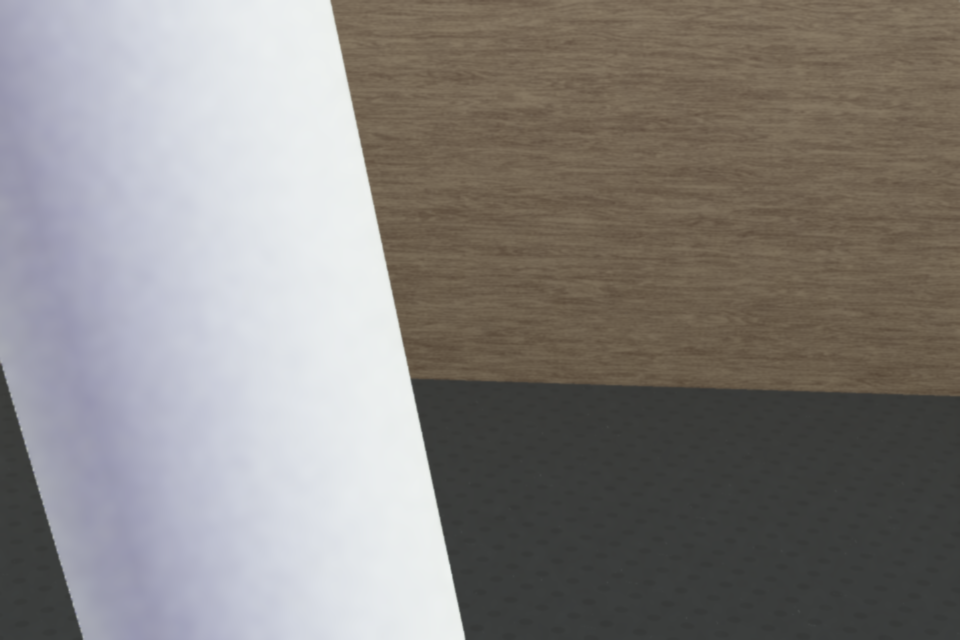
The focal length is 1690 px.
Q1. is pixel (405, 307) more distant from the lens than pixel (141, 240)
A1. yes

Q2. is pixel (445, 450) more distant from the lens than pixel (257, 476)
A2. yes

Q3. is pixel (931, 377) more distant from the lens than pixel (123, 250)
A3. yes

Q4. Find the depth of pixel (815, 125). Report lengths in feet. Round it.
A4. 11 ft

